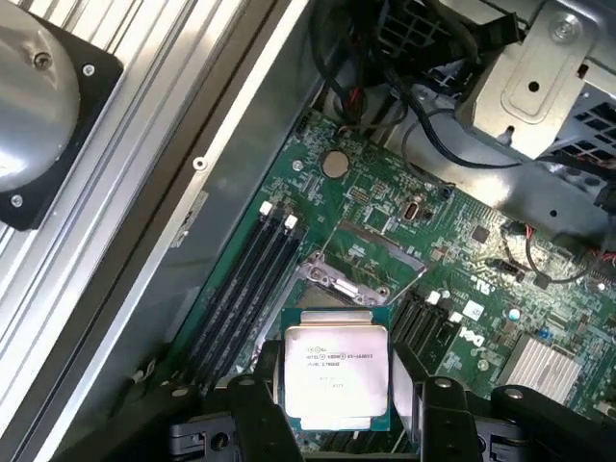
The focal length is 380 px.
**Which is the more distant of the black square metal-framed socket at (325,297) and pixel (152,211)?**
The black square metal-framed socket at (325,297) is farther.

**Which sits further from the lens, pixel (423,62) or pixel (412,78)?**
Pixel (412,78) is more distant.

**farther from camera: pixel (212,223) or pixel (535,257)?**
pixel (535,257)

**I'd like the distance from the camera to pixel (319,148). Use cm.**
29.0 cm or so.

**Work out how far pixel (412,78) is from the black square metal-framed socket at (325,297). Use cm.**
Around 18.2 cm, point to point.

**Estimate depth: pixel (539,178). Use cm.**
Roughly 30.2 cm.

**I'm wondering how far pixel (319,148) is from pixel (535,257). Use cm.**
That's roughly 18.5 cm.

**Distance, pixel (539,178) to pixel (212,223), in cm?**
That's roughly 25.8 cm.

